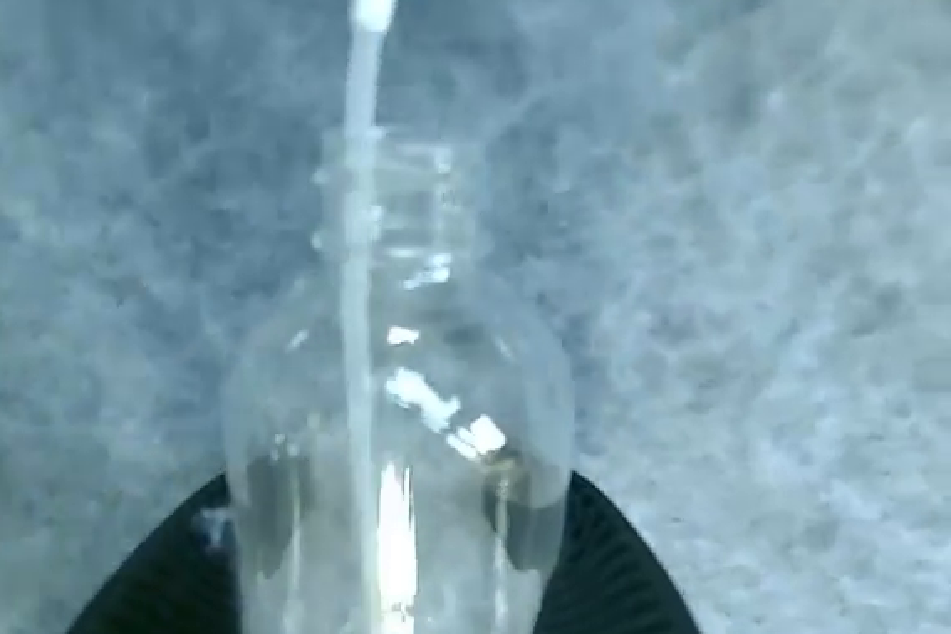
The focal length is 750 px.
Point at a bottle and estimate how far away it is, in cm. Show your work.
Position in the image: (468, 478)
Edge pixels: (225, 429), (572, 429)
Apparent size = 572 - 225 = 347 px
True size ≈ 5.1 cm
Distance from the camera = focal length · true size / apparent size = 750 · 5.1 / 347 = 11.0 cm
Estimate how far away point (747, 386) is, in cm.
10.8
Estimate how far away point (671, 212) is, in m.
0.10
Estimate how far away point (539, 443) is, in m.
0.10
